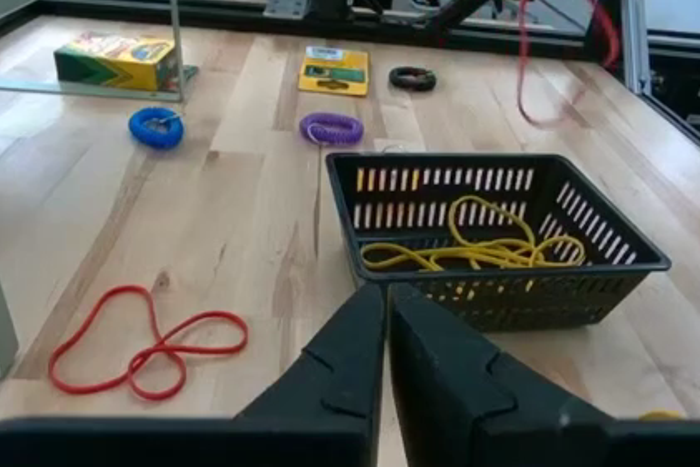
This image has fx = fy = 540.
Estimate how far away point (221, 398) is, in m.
0.238
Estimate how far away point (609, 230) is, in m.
0.296
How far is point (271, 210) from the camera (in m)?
0.365
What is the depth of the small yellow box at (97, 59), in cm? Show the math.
Real span: about 10.9 cm
Edge pixels: (55, 56), (174, 66)
Apparent span = sqrt((174 - 55)^2 + (66 - 56)^2) = 119 px
Distance = focal length * real span / apparent span = 540 * 10.9 / 119 = 49.5 cm
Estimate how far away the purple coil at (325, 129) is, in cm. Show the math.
Real span: about 5.5 cm
Edge pixels: (300, 129), (363, 129)
Apparent span = 363 - 300 = 63 px
Distance = focal length * real span / apparent span = 540 * 5.5 / 63 = 47.1 cm
